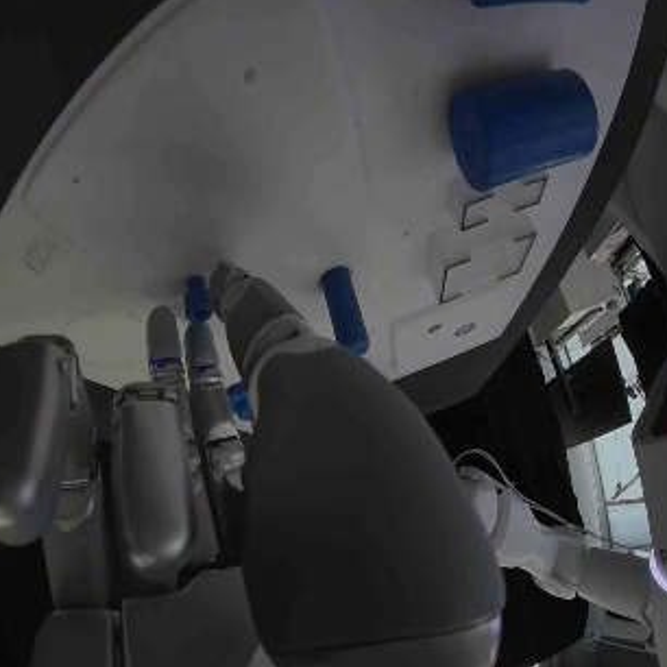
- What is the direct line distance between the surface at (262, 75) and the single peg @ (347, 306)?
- The distance from the surface at (262, 75) to the single peg @ (347, 306) is 3.6in.
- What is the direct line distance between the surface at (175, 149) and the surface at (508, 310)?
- The distance from the surface at (175, 149) to the surface at (508, 310) is 13.8in.
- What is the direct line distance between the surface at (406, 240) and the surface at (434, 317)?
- The distance from the surface at (406, 240) to the surface at (434, 317) is 3.8in.
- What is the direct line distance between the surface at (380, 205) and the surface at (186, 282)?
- The distance from the surface at (380, 205) to the surface at (186, 282) is 3.8in.
